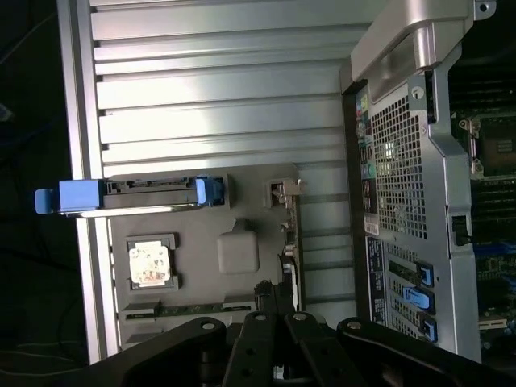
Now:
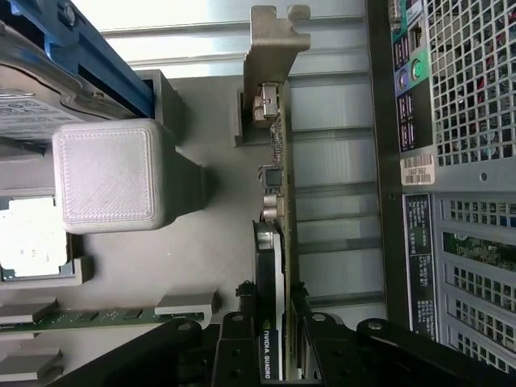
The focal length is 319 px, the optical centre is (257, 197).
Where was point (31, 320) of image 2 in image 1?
[152, 311]
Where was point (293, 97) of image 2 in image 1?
[301, 177]
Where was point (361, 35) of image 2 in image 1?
[342, 138]
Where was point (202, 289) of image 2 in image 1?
[248, 292]
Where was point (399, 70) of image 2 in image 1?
[363, 165]
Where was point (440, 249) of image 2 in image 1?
[387, 268]
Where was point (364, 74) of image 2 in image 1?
[343, 161]
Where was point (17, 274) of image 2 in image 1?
[140, 285]
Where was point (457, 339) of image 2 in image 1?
[395, 321]
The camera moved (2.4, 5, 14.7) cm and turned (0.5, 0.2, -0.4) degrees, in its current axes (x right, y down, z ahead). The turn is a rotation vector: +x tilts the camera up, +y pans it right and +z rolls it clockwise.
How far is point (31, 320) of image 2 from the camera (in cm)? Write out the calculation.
In image 1: (152, 311)
Lens distortion: small
With the camera's turn undone = (152, 311) rotated by (-0.5, -0.2, 0.4) degrees = (150, 314)
Disparity in x = 150 - 31 = 119 px
Pixels from centre = 150 - 257 = -107 px
Depth = (focal length * move right - pixels from centre * move ahead) / disparity = (319 * 2.4 - (-107) * 14.7) / 119 = (765.6 - (-1572.9)) / 119 = 2338.5 / 119 = 19.7 cm
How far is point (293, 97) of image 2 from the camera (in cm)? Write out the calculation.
In image 1: (301, 177)
Lens distortion: small
With the camera's turn undone = (301, 177) rotated by (-0.5, -0.2, 0.4) degrees = (300, 180)
Disparity in y = 180 - 97 = 83 px
Pixels from centre = 180 - 197 = -17 px
Depth = (focal length * move down - pixels from centre * move ahead) / disparity = (319 * 5 - (-17) * 14.7) / 83 = (1595 - (-249.9)) / 83 = 1844.9 / 83 = 22.2 cm
